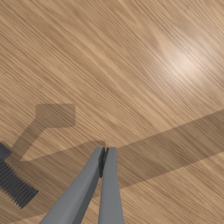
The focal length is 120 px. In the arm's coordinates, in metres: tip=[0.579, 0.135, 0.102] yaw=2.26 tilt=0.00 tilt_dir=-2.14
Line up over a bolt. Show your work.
Bolt: pixel (2, 173)
Where the gripper would land: (110, 141)
Gap right in the image ≈ -0.108 m
Gap up in the image ≈ -0.022 m
Image right, in the arm's axes = (cos(yaw), sin(yaw)) = (cos(2.26), sin(2.26)) = (-0.636, 0.772)
Image up, in the arm's axes = (-sin(yaw), cos(yaw)) = (-0.772, -0.636)
Move = gap right × image right + gap up × image up = -0.108 × (-0.636, 0.772) + (-0.022) × (-0.772, -0.636) = (0.086, -0.069) m
New position = tip + move = (0.579, 0.135) + (0.086, -0.069) = (0.665, 0.066) m
Length of the move = √(0.086² + (-0.069)²) = 0.110 m
Already lined up (within 0.02 m)? 0.110 ≥ 0.02, so no
